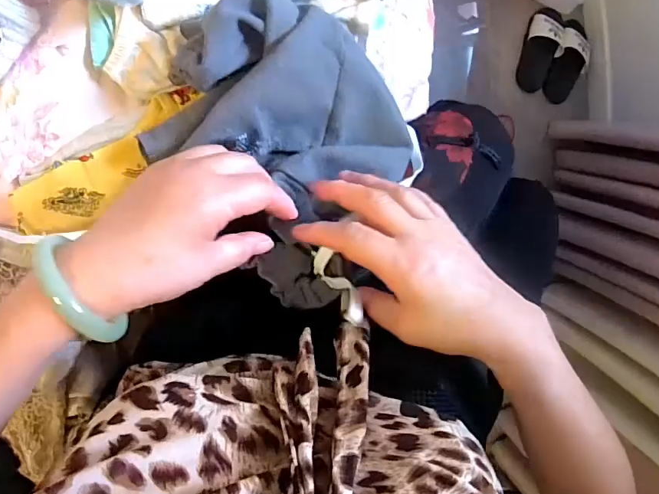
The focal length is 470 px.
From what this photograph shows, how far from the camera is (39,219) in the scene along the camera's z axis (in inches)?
15.16

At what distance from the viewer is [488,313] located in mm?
288

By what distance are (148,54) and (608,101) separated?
113.4cm

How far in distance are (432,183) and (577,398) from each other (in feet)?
0.791

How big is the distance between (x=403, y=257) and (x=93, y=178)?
287 mm

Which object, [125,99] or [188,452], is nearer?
[188,452]

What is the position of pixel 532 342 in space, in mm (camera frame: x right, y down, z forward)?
(137, 62, 290)

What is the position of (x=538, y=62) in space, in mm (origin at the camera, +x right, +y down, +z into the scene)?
(548, -471, 1062)

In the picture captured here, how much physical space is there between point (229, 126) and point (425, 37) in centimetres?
26.0

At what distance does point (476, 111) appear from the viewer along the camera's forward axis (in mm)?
527

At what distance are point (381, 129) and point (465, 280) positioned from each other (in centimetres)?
16.6

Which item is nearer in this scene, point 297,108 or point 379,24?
point 297,108

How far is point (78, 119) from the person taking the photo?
1.274ft

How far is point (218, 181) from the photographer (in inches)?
10.17

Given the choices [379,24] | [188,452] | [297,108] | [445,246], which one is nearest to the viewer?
[188,452]

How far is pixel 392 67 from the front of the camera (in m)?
0.459

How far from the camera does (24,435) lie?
15.36 inches

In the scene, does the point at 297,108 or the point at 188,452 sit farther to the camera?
the point at 297,108

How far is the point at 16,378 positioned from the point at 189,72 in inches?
10.38

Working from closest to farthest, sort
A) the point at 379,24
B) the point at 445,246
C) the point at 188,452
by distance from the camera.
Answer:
the point at 188,452
the point at 445,246
the point at 379,24

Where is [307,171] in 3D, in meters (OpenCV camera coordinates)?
(-0.017, -0.059, 0.366)

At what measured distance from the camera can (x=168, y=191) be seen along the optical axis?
24.5cm

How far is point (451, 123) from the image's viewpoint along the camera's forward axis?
46.7cm
